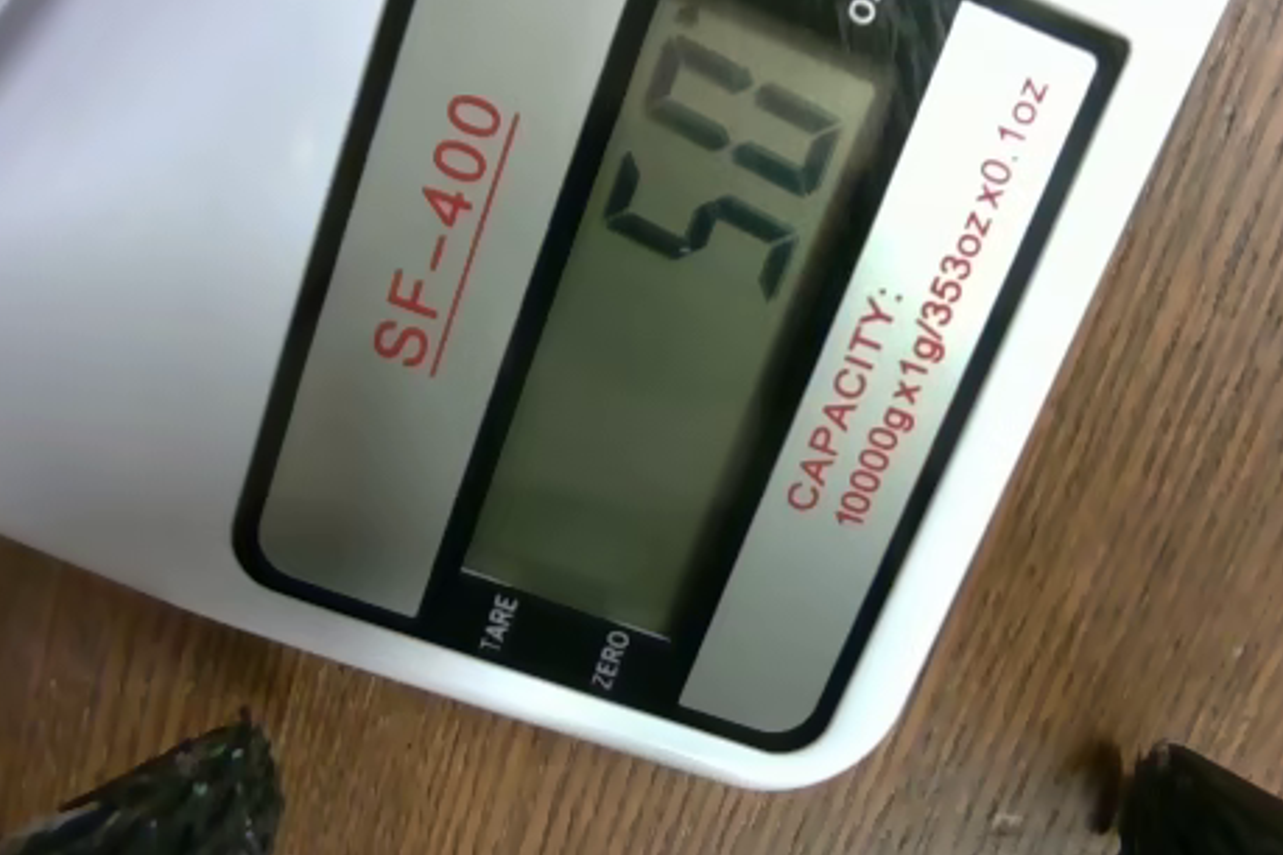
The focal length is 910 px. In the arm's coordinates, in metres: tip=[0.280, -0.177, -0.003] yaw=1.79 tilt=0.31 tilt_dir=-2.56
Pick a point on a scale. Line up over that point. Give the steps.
Scale: pixel (470, 308)
Spot straight below the gripper: (715, 755)
Gap right in the image ≈ -0.019 m
Gap up in the image ≈ 0.049 m
Image right, in the arm's axes = (cos(yaw), sin(yaw)) = (cos(1.79), sin(1.79)) = (-0.217, 0.976)
Image up, in the arm's axes = (-sin(yaw), cos(yaw)) = (-0.976, -0.217)
Move = gap right × image right + gap up × image up = -0.019 × (-0.217, 0.976) + 0.049 × (-0.976, -0.217) = (-0.044, -0.029) m
Goal = tip + move = (0.280, -0.177) + (-0.044, -0.029) = (0.236, -0.206) m
Distance to move = √((-0.044)² + (-0.029)²) = 0.053 m
Lined up already (within 0.02 m)? 0.053 ≥ 0.02, so no
